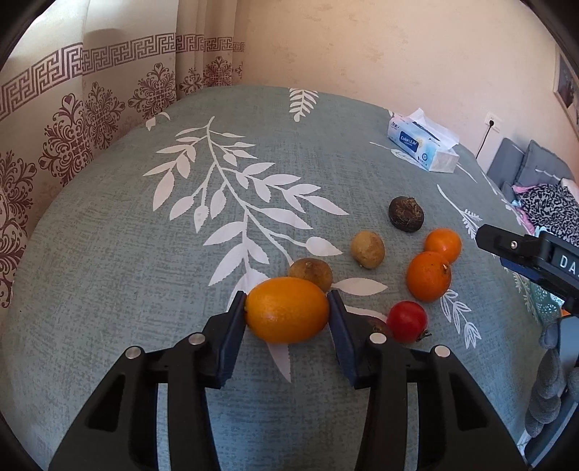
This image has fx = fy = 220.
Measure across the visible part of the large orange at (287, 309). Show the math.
Actual span ≈ 3.4 cm
Edges: (287, 276), (287, 343)
Span in the image = 343 - 276 = 67 px
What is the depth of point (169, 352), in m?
0.064
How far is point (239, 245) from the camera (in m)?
0.163
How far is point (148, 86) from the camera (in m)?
0.313
